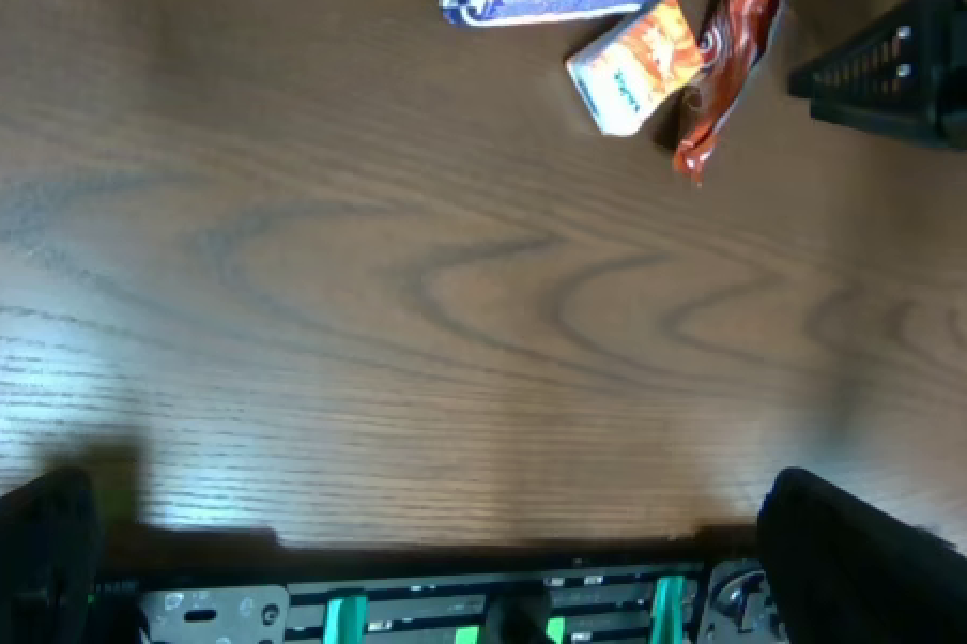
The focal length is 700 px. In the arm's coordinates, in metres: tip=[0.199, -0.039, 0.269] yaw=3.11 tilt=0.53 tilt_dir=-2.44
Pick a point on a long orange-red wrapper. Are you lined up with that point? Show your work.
Long orange-red wrapper: at (737, 35)
Where the gripper would land: (200, 268)
Error right in the image ≈ 0.327 m
Error up in the image ≈ 0.141 m
Image right, in the arm's axes = (cos(yaw), sin(yaw)) = (cos(3.11), sin(3.11)) = (-1.000, 0.032)
Image up, in the arm's axes = (-sin(yaw), cos(yaw)) = (-0.032, -1.000)
Move = error right · image right + error up · image up = 0.327 · (-1.000, 0.032) + 0.141 · (-0.032, -1.000) = (-0.332, -0.131) m
New position = tip + move = (0.199, -0.039) + (-0.332, -0.131) = (-0.133, -0.170) m
Length of the move = √((-0.332)² + (-0.131)²) = 0.357 m
Lined up (within 0.02 m)? 0.357 ≥ 0.02, so no
